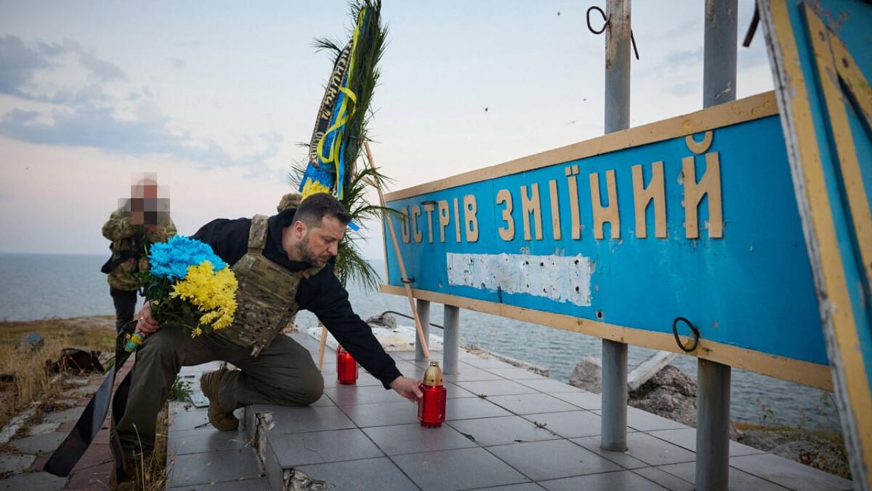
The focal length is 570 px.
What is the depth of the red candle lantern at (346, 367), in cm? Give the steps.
Endpoints: (341, 346), (341, 384)
Physical size ≈ 33.0 cm
Size in pixels = 384 − 346 = 38 px
Distance = focal length × physical size / size in pixels = 570 × 33.0 / 38 = 495.0 cm
